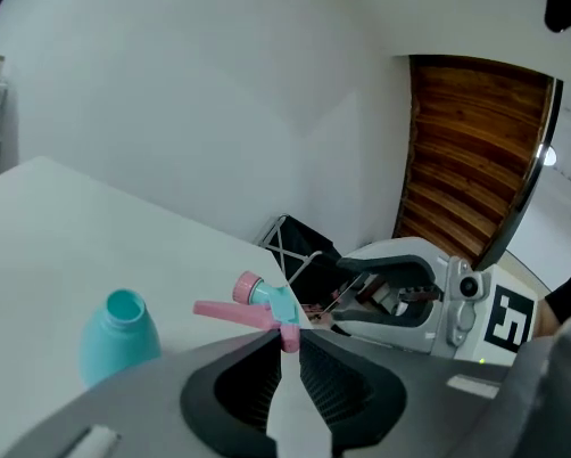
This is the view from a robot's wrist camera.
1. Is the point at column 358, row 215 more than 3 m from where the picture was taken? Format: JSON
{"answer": false}
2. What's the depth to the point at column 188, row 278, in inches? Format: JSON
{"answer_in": 11.7}
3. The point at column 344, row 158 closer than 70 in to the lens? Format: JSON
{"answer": true}
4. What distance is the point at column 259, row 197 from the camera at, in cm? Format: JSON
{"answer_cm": 123.2}
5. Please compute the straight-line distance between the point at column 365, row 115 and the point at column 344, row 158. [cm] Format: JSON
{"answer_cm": 39.6}
